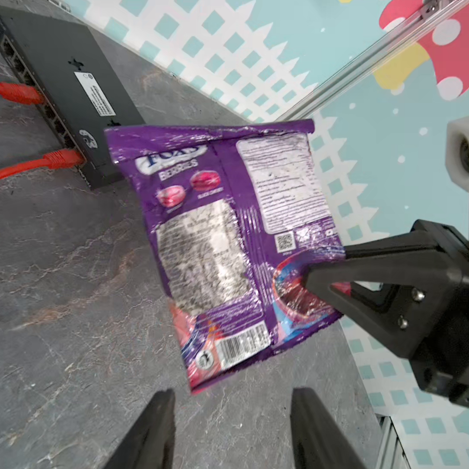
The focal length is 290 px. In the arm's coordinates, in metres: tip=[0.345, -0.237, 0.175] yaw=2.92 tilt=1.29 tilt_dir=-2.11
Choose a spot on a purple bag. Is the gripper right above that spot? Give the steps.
Purple bag: at (237, 216)
Spot straight below the gripper: (35, 449)
Offset right in the image ≈ 0.018 m
Offset up in the image ≈ 0.100 m
Image right, in the arm's axes = (cos(yaw), sin(yaw)) = (cos(2.92), sin(2.92)) = (-0.976, 0.220)
Image up, in the arm's axes = (-sin(yaw), cos(yaw)) = (-0.220, -0.976)
Move = offset right × image right + offset up × image up = 0.018 × (-0.976, 0.220) + 0.100 × (-0.220, -0.976) = (-0.040, -0.094) m
Target = tip + move = (0.345, -0.237) + (-0.040, -0.094) = (0.305, -0.331) m
Distance to move = √((-0.040)² + (-0.094)²) = 0.102 m
Lined up (within 0.02 m)? 0.102 ≥ 0.02, so no
